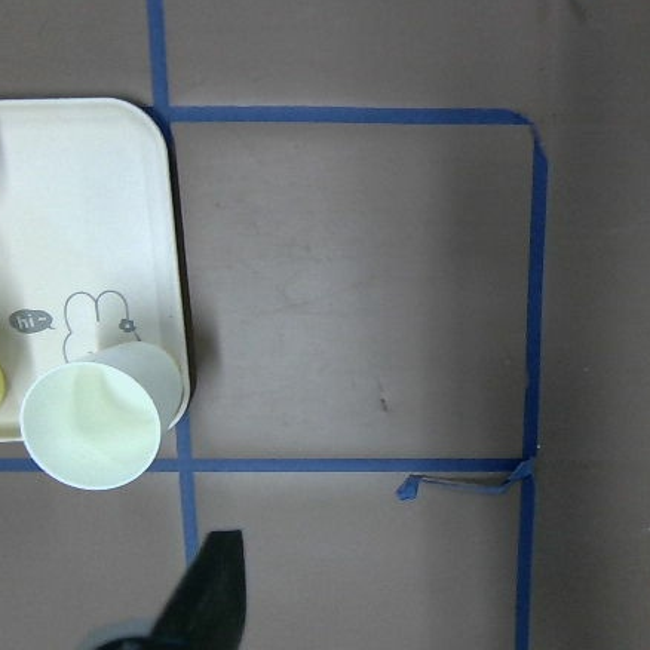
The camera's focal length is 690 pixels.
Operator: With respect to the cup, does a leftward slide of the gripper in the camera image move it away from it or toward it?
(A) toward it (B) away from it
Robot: (A) toward it
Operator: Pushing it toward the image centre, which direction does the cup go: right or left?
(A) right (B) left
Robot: (A) right
